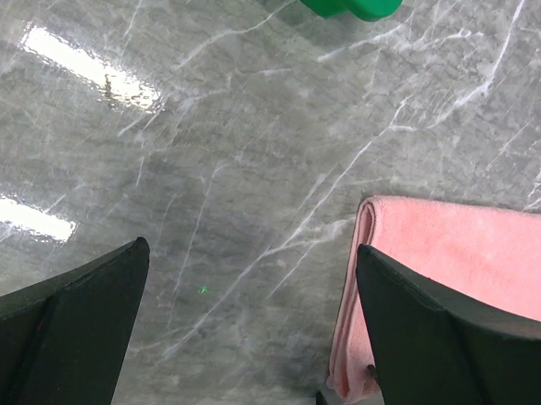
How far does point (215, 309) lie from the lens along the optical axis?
0.271m

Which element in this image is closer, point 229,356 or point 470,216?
point 229,356

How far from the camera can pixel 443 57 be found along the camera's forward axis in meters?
0.310

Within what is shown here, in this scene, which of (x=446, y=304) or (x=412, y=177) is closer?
(x=446, y=304)

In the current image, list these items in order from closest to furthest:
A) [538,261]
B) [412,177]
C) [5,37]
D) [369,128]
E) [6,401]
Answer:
1. [6,401]
2. [5,37]
3. [369,128]
4. [412,177]
5. [538,261]

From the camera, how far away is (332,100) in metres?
0.277

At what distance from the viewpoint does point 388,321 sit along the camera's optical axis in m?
0.110

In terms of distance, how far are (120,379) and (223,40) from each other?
24.6 centimetres

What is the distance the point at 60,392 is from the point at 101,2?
0.690 feet

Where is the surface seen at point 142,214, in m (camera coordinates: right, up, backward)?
(-0.085, -0.008, -0.239)

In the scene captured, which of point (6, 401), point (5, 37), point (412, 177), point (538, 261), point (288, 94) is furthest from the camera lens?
point (538, 261)

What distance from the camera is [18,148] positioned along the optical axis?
0.678ft

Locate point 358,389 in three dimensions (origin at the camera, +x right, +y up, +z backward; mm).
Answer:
(77, -164, -314)

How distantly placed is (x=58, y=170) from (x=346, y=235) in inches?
8.51

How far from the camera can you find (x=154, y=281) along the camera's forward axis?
0.250m

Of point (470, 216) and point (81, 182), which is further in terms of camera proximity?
point (470, 216)

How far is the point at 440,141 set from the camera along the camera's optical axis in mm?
325

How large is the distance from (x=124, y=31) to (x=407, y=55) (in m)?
0.215

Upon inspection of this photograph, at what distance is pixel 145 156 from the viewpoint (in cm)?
23.4

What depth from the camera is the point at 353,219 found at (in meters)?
0.304

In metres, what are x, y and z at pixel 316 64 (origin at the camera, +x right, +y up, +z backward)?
(0.034, 0.102, -0.267)

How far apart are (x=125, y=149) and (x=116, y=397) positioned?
0.577 ft

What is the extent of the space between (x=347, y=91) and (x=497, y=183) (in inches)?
7.82
